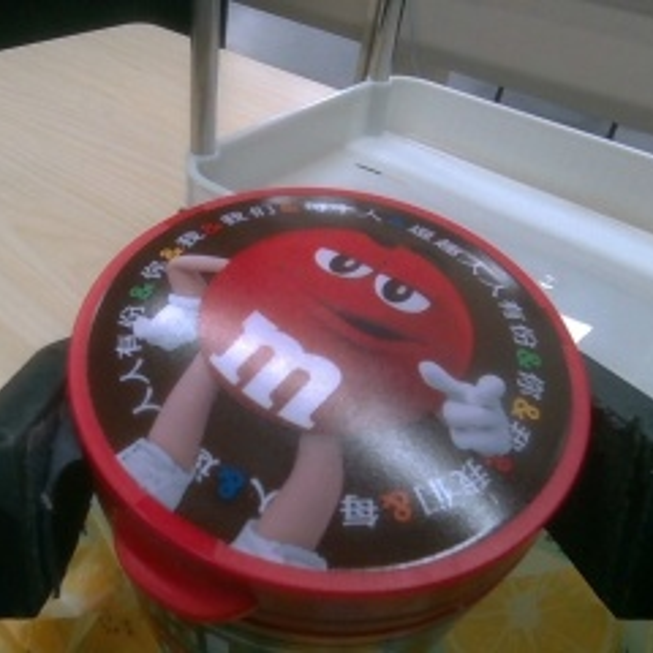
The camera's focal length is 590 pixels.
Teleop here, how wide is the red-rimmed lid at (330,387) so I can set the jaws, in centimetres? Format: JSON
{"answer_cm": 6.4}
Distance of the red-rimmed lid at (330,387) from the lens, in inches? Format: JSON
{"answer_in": 2.9}
